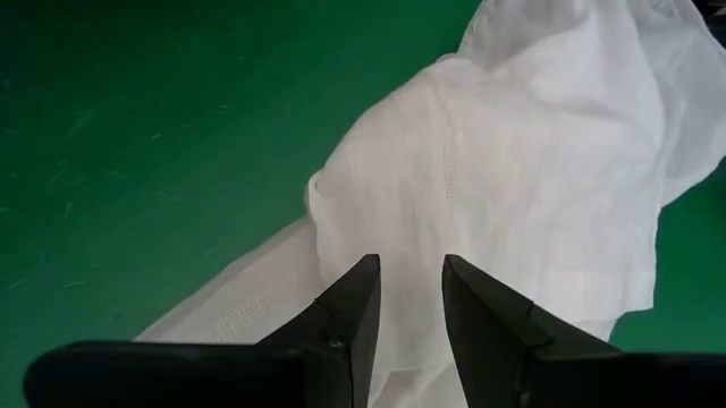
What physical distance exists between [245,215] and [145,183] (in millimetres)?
48

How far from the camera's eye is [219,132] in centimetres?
19.3

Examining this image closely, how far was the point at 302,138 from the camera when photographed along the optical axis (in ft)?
0.681

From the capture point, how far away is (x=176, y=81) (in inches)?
7.76

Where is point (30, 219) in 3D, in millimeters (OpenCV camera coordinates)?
(-140, 5, 152)

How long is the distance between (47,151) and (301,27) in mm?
158

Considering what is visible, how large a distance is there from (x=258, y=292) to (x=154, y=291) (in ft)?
0.140

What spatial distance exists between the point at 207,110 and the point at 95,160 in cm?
5.7

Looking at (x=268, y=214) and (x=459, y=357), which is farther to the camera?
(x=268, y=214)

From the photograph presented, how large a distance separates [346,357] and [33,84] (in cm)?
21.1

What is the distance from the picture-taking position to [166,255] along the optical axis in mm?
162

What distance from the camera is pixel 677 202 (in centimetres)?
29.3

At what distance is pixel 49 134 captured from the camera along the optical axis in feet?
0.547

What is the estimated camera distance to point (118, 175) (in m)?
0.169

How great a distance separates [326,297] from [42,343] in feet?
0.439

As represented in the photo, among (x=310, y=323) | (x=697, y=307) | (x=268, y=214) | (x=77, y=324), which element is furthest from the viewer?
(x=697, y=307)

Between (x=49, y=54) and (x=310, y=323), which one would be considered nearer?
(x=310, y=323)

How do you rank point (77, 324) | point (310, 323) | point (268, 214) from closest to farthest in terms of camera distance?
point (310, 323) < point (77, 324) < point (268, 214)

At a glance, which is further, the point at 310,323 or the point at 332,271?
the point at 332,271

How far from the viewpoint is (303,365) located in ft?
0.115

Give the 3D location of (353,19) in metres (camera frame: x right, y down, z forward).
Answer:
(-0.009, -0.133, 0.259)

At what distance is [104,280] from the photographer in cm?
15.1

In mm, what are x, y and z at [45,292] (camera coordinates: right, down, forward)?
(-127, 34, 143)
